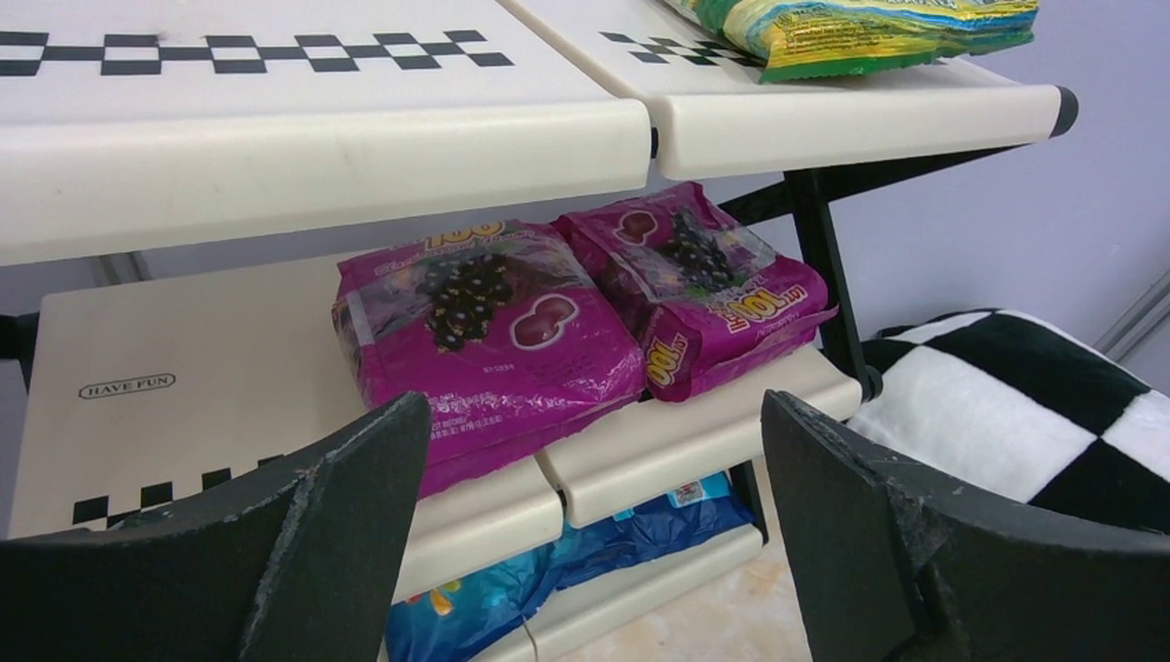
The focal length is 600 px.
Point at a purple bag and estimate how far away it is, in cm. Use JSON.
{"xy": [476, 323], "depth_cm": 30.1}
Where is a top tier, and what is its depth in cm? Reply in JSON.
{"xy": [213, 117], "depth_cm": 12.7}
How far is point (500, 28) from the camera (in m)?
0.220
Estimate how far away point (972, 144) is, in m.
0.255
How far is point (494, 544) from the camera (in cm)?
29.1
